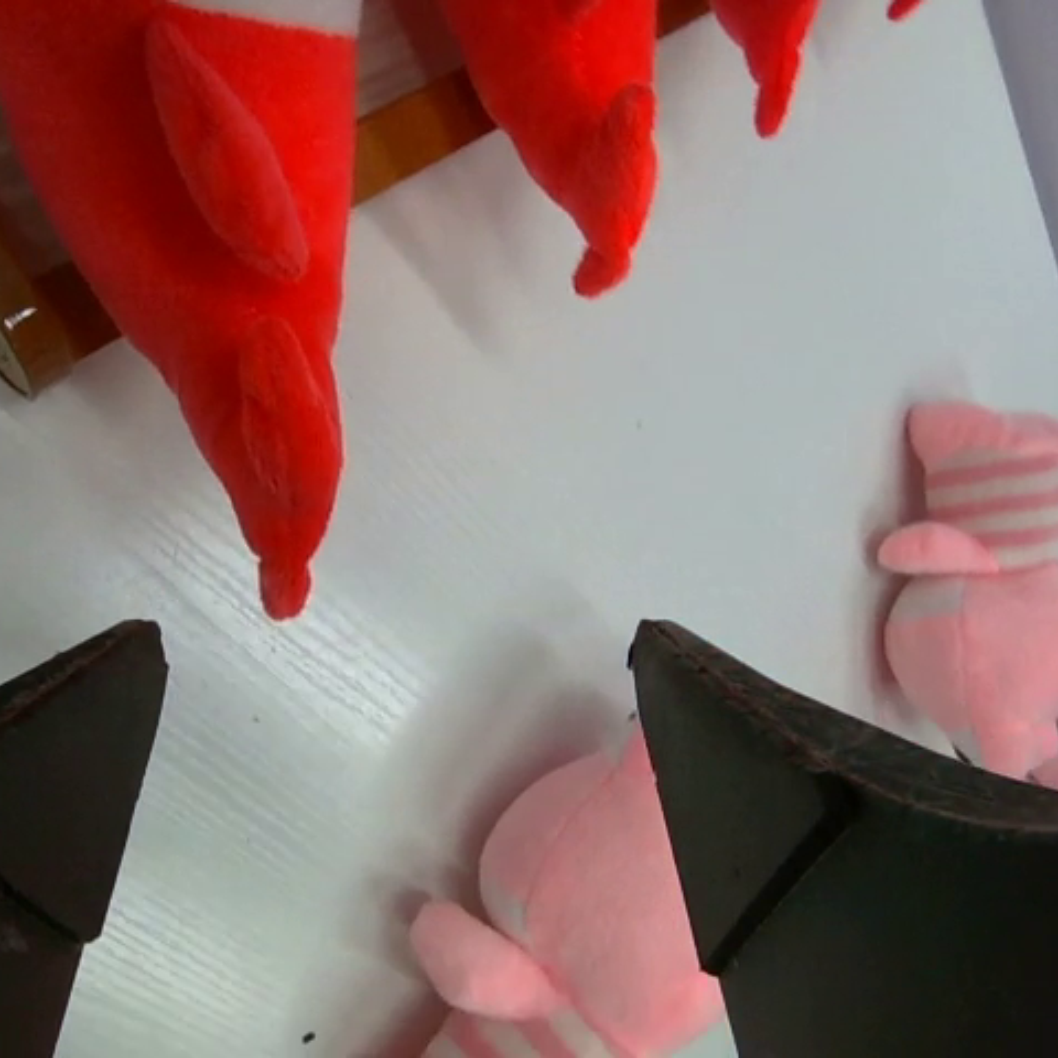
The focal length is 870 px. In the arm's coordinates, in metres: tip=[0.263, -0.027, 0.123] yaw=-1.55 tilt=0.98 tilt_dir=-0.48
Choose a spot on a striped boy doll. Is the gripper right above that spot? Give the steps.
Striped boy doll: at (986, 627)
Spot straight below the gripper: (298, 609)
Gap right in the image ~ 0.389 m
Gap up in the image ~ -0.050 m
Image right, in the arm's axes = (cos(yaw), sin(yaw)) = (cos(-1.55), sin(-1.55)) = (0.021, -1.000)
Image up, in the arm's axes = (-sin(yaw), cos(yaw)) = (1.000, 0.021)
Move = gap right * image right + gap up * image up = 0.389 * (0.021, -1.000) + (-0.050) * (1.000, 0.021) = (-0.042, -0.390) m
Target = tip + move = (0.263, -0.027) + (-0.042, -0.390) = (0.221, -0.417) m
Length of the move = sqrt((-0.042)**2 + (-0.390)**2) = 0.392 m
Lined up (within 0.02 m)? 0.392 >= 0.02, so no
